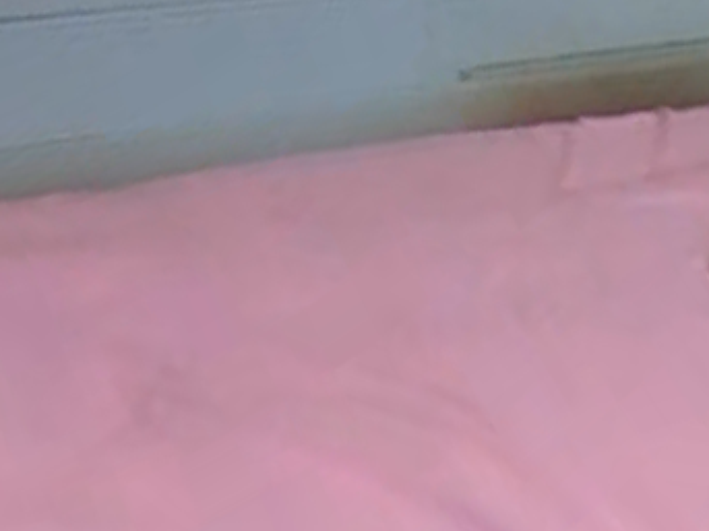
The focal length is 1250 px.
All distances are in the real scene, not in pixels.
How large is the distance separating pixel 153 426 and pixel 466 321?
20.2 cm

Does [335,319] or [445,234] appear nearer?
[335,319]

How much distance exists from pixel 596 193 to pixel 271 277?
0.29 m

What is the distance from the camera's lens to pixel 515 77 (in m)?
1.85

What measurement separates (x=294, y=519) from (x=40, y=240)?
1.167 ft

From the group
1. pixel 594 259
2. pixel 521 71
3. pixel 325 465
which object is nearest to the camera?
pixel 325 465

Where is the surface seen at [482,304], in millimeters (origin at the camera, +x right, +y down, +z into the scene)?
(83, 25, 804)

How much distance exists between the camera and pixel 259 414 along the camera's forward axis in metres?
0.73

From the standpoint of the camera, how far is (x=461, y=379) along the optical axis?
29.44 inches

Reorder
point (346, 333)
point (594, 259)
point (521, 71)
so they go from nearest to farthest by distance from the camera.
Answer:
point (346, 333) < point (594, 259) < point (521, 71)

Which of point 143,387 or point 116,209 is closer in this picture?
point 143,387

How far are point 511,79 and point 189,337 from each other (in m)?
1.15

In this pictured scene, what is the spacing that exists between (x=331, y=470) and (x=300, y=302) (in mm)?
140

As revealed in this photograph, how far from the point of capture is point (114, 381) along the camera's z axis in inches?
30.03

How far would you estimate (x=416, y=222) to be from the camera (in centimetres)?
90.7

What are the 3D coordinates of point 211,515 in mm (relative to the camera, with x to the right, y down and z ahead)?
(-74, 131, 662)

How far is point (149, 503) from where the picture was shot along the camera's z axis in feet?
2.23

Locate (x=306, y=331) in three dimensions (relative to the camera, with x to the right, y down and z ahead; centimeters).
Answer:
(-2.9, 4.1, 78.2)

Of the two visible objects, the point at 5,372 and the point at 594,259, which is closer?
the point at 5,372

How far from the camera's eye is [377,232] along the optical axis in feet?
2.88

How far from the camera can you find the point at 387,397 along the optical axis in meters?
0.73

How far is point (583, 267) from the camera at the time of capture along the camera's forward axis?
85.6 cm

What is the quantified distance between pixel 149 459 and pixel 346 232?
0.23 metres
